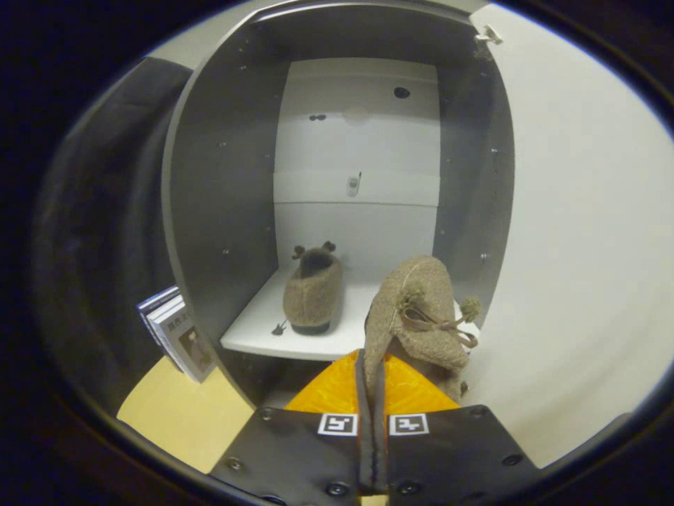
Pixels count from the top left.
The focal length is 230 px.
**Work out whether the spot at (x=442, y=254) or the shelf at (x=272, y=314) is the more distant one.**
the spot at (x=442, y=254)

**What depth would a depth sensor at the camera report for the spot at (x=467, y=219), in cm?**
approx. 30.6 centimeters

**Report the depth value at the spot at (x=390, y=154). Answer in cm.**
approx. 42.1 centimeters

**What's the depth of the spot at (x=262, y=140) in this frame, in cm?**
approx. 37.4 centimeters

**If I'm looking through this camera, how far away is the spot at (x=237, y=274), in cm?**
approx. 33.2 centimeters

